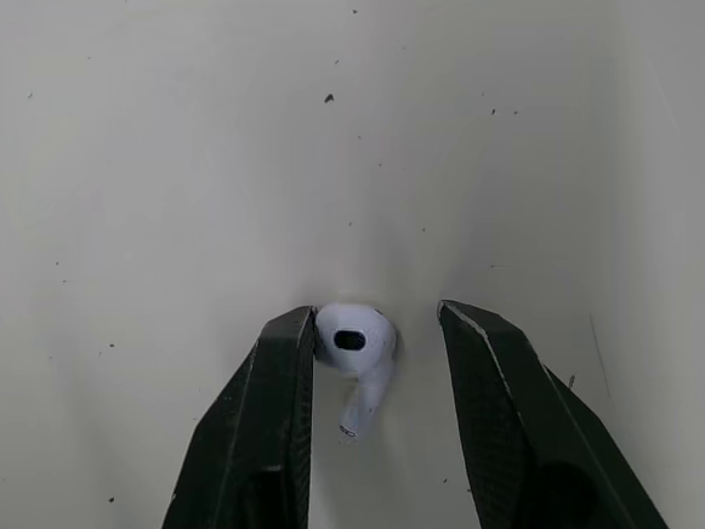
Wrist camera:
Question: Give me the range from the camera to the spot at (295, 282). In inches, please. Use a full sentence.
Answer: Relative to the camera, the spot at (295, 282) sits at a depth of 4.0 in.

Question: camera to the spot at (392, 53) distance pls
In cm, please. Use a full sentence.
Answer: Relative to the camera, the spot at (392, 53) sits at a depth of 9.3 cm.

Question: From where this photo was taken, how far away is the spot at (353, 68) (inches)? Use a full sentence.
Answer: The spot at (353, 68) has a depth from the camera of 3.7 in.

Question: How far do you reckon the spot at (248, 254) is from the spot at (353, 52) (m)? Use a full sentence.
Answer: A straight line from the spot at (248, 254) to the spot at (353, 52) would be 0.046 m long.

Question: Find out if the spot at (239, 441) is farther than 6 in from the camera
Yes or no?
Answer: no

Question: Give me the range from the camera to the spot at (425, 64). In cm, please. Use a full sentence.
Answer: The spot at (425, 64) appears at a camera distance of 9.4 cm.

